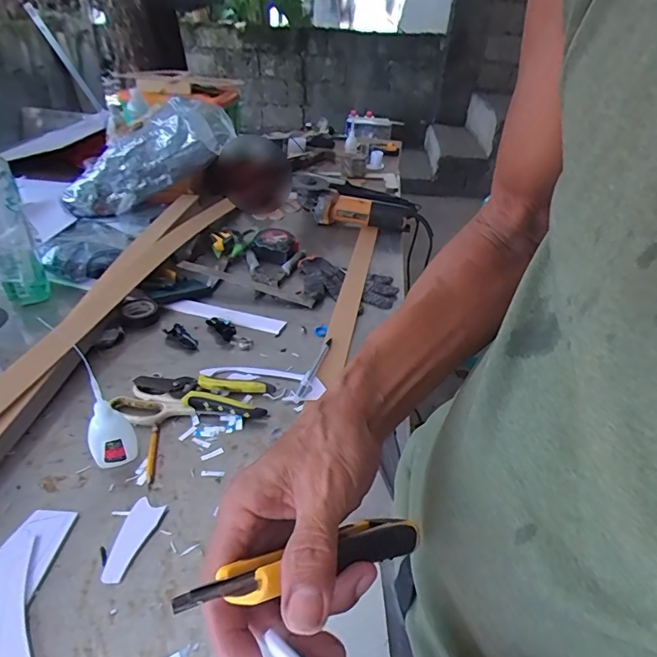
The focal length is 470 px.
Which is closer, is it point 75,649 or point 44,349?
point 75,649

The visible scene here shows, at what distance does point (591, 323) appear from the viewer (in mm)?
202

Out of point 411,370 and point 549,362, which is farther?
point 411,370

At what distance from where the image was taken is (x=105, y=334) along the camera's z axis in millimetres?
682

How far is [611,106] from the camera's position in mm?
204

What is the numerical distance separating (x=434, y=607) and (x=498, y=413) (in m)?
0.129

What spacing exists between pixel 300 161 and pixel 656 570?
4.534 ft

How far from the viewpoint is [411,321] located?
1.097 feet

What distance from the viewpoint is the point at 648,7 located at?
0.187 meters

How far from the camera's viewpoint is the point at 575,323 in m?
0.214

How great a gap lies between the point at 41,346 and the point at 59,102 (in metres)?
2.237

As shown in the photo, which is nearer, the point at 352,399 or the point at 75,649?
the point at 352,399

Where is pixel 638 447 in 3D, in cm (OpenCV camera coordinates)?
(12.5, 4.8, 18.4)

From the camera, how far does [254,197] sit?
1262 millimetres

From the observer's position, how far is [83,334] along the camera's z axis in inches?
25.69

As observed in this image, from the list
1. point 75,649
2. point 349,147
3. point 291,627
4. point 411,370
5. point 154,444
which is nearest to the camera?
point 291,627

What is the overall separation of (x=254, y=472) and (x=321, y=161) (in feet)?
4.470

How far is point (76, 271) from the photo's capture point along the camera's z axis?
31.23 inches

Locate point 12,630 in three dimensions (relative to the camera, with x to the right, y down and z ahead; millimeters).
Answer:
(-251, 240, 367)

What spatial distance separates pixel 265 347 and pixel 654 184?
573 mm

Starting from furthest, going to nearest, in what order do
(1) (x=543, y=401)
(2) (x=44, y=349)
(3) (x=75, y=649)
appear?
(2) (x=44, y=349), (3) (x=75, y=649), (1) (x=543, y=401)

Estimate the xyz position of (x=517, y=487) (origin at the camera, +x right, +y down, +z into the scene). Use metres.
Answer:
(0.096, 0.081, 0.233)

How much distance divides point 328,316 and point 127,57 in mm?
2257
